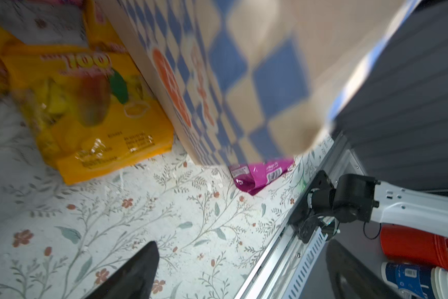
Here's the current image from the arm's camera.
- the glossy yellow snack packet near (96, 109) sideways distance from gripper: left 170 mm
- required lateral move for the purple packet near (259, 173): right
- Up/down to aim the gripper at the glossy yellow snack packet near (96, 109) (camera frame): up
- TCP advance needed to reach the glossy yellow snack packet near (96, 109): 146 mm
